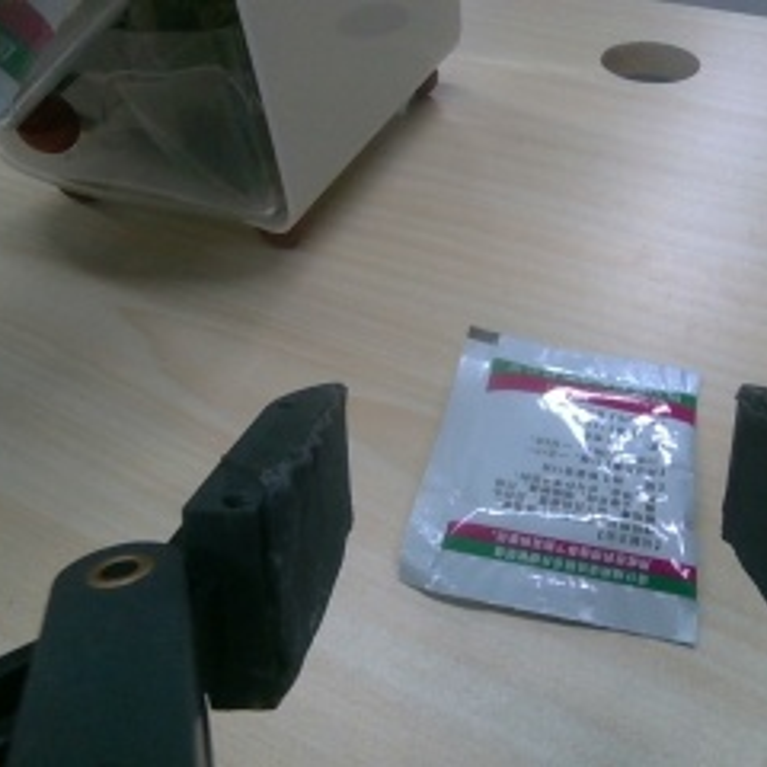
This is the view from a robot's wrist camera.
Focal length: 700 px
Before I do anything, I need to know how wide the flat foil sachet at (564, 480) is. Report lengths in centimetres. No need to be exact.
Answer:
7
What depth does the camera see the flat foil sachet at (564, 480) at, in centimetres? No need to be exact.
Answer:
17
